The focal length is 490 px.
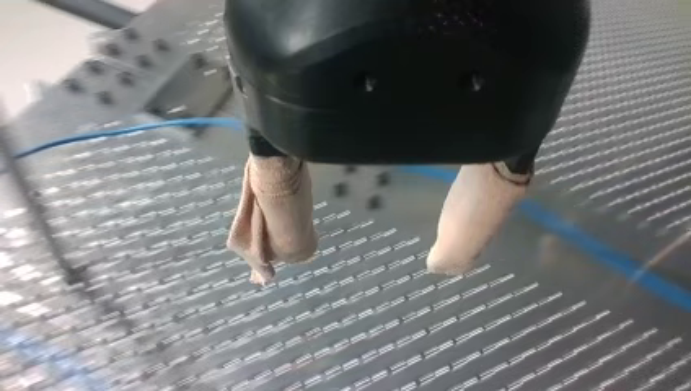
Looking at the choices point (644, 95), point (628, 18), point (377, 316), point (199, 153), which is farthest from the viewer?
point (628, 18)

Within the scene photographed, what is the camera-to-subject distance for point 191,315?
1.058 feet

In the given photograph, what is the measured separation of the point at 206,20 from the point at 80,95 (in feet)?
0.534

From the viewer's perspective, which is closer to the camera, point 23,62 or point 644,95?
point 23,62

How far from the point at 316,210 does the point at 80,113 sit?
0.210 meters

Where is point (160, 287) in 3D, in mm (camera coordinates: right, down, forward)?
(-127, 51, 330)

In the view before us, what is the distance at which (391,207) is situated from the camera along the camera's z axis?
41.7 centimetres

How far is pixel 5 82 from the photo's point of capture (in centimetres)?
45.6

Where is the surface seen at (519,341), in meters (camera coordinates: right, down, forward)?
(0.123, 0.095, 0.363)

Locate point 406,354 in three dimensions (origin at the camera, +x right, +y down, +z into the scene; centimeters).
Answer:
(3.8, 9.8, 33.8)

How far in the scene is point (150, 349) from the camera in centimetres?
30.4

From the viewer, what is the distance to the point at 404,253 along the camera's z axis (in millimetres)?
391

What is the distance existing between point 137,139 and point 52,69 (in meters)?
0.160

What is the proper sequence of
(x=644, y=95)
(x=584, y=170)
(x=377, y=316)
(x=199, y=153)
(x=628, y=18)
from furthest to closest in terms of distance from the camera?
1. (x=628, y=18)
2. (x=644, y=95)
3. (x=584, y=170)
4. (x=199, y=153)
5. (x=377, y=316)

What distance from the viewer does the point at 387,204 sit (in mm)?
419

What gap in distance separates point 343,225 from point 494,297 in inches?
5.12

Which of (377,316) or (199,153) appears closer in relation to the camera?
(377,316)

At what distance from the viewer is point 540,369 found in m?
0.353

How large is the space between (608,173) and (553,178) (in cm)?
7.1

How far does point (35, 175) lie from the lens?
0.362 metres

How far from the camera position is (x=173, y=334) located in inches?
12.31

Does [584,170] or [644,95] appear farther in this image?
[644,95]

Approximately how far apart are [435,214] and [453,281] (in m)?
0.066
